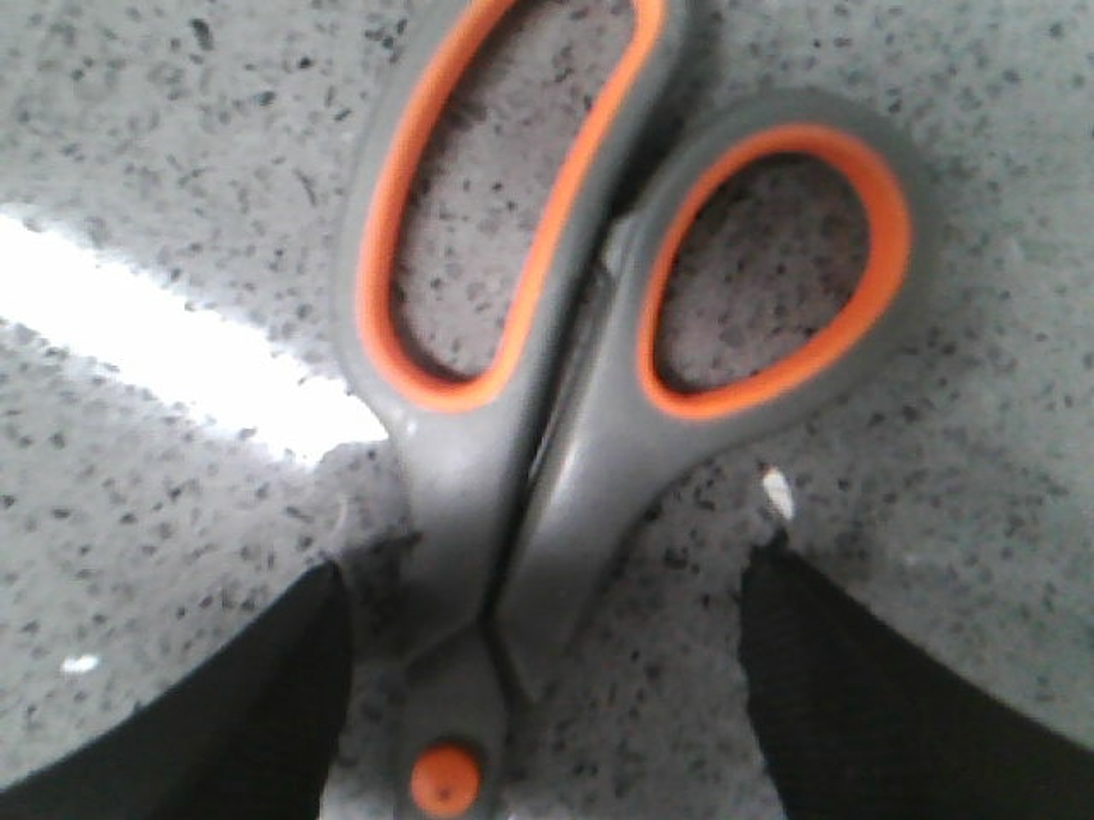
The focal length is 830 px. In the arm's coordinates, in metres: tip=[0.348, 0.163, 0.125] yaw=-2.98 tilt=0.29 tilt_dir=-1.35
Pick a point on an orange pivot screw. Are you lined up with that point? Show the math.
Orange pivot screw: pixel (441, 778)
Where the gripper would land: (558, 613)
Offset right in the image ≈ -0.018 m
Offset up in the image ≈ -0.024 m
Image right, in the arm's axes = (cos(yaw), sin(yaw)) = (cos(-2.98), sin(-2.98)) = (-0.987, -0.161)
Image up, in the arm's axes = (-sin(yaw), cos(yaw)) = (0.161, -0.987)
Move = offset right × image right + offset up × image up = -0.018 × (-0.987, -0.161) + (-0.024) × (0.161, -0.987) = (0.014, 0.027) m
Goal = tip + move = (0.348, 0.163) + (0.014, 0.027) = (0.362, 0.190) m
Length of the move = √(0.014² + 0.027²) = 0.030 m
Lined up (within 0.02 m)? 0.030 ≥ 0.02, so no
